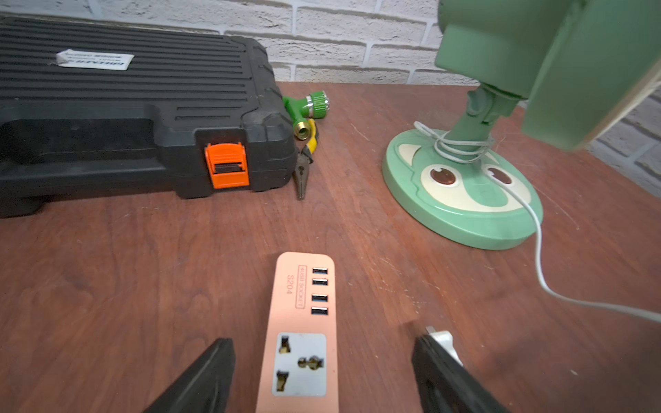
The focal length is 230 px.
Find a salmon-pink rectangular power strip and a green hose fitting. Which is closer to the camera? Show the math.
Salmon-pink rectangular power strip: at (299, 363), depth: about 14.8 cm
Green hose fitting: at (306, 108), depth: about 37.8 cm
Comparison: 14.8 < 37.8
Closer to the camera: salmon-pink rectangular power strip
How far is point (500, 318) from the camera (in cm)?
21.8
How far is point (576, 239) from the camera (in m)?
0.305
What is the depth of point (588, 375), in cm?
19.7
